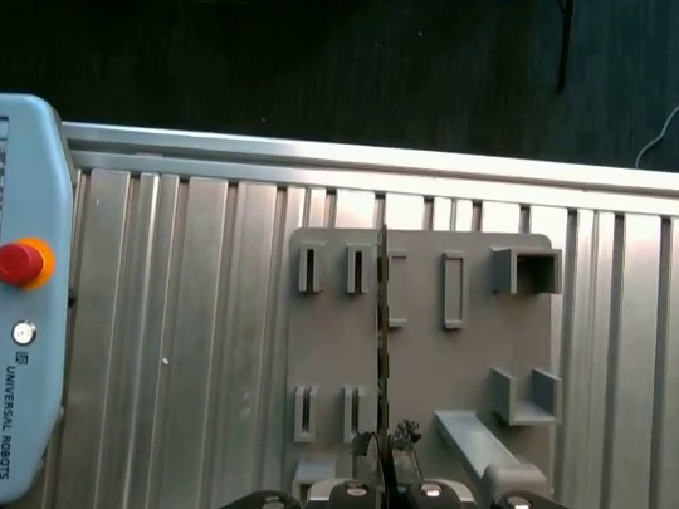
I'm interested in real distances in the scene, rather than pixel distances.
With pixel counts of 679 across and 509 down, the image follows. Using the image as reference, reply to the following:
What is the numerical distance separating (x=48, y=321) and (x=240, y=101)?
93.5cm

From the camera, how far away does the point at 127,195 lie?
1.306 ft

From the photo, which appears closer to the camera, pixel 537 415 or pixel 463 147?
pixel 537 415

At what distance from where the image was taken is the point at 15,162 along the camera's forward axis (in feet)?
1.180

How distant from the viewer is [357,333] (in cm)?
38.9

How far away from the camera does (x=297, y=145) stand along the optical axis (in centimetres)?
39.9

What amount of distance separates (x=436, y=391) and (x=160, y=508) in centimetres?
23.4

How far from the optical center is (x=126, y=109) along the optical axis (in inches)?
47.08

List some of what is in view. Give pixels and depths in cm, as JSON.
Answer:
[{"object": "teach pendant", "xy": [0, 301], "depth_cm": 35.5}, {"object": "grey plastic holder", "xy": [420, 351], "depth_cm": 38.9}]

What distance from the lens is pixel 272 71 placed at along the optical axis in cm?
119.6

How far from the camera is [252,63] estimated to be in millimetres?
1197

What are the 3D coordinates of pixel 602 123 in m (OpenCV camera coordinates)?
(0.659, -0.327, 1.217)

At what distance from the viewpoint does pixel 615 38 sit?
4.043 ft

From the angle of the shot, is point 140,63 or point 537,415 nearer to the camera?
point 537,415

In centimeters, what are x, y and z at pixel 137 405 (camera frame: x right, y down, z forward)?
(-15.8, 11.8, 39.4)

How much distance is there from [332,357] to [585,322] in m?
0.205

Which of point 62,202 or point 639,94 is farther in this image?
point 639,94

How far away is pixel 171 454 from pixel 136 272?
5.72 inches
